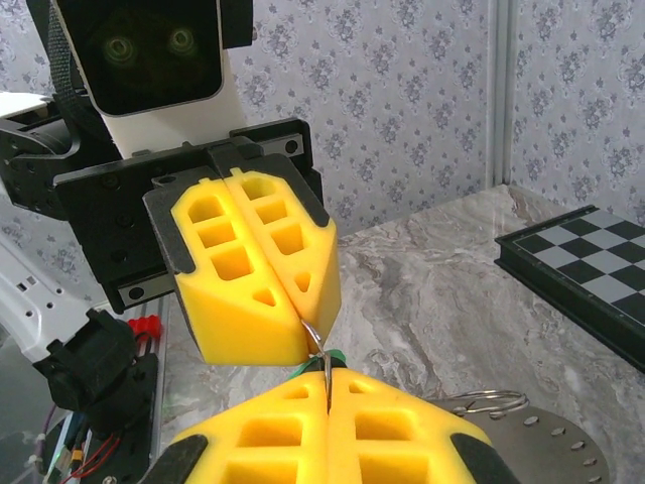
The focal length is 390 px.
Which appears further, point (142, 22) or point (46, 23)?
point (46, 23)

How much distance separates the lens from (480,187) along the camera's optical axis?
889 mm

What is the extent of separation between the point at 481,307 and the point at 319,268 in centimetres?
48.1

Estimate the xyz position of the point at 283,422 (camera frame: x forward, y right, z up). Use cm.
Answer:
(7.2, -0.7, -3.3)

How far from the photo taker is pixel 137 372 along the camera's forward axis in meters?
0.534

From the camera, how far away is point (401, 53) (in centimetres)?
70.7

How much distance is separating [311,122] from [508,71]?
39.7cm

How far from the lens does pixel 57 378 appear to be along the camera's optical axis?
1.273 feet

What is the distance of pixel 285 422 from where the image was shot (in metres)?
0.072

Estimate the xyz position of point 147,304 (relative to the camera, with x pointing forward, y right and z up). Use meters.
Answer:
(0.702, -0.316, -0.110)

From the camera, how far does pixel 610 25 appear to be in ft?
1.837

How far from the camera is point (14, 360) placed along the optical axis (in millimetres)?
620

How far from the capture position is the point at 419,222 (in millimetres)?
761

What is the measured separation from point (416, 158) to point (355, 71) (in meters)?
0.221

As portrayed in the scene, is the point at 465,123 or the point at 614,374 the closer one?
the point at 614,374

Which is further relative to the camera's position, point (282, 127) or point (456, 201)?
point (456, 201)

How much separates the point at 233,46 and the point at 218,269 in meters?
0.082
